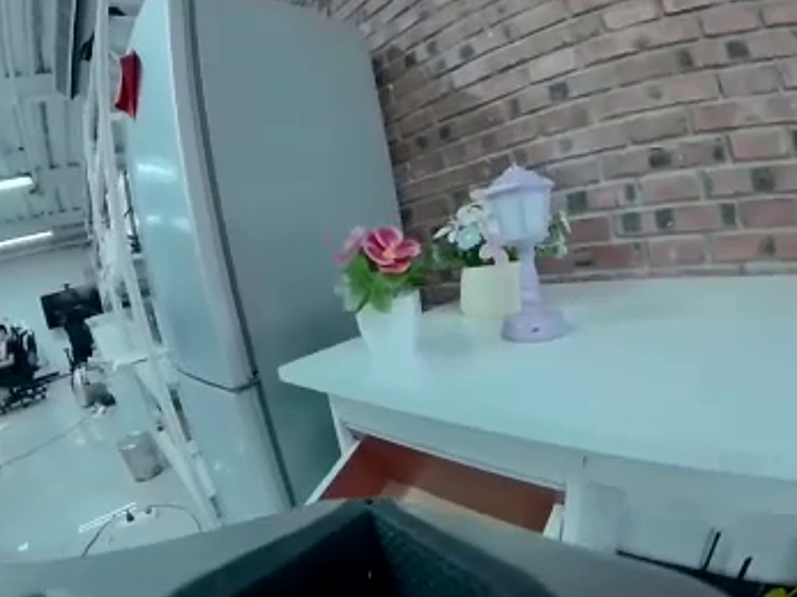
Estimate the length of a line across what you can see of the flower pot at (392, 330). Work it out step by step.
True size: about 6.4 cm
Edges: (364, 343), (418, 322)
Size in pixels = sqrt((418 - 364)^2 + (343 - 322)^2) = 58 px
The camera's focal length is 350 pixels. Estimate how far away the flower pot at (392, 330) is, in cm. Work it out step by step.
Depth = focal length * true size / size in pixels = 350 * 6.4 / 58 = 38.6 cm
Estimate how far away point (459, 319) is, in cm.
54.4
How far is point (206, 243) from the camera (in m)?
0.550
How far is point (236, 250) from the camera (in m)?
0.586
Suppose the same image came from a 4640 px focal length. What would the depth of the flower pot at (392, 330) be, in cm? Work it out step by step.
Depth = focal length * true size / size in pixels = 4640 * 6.4 / 58 = 512.0 cm
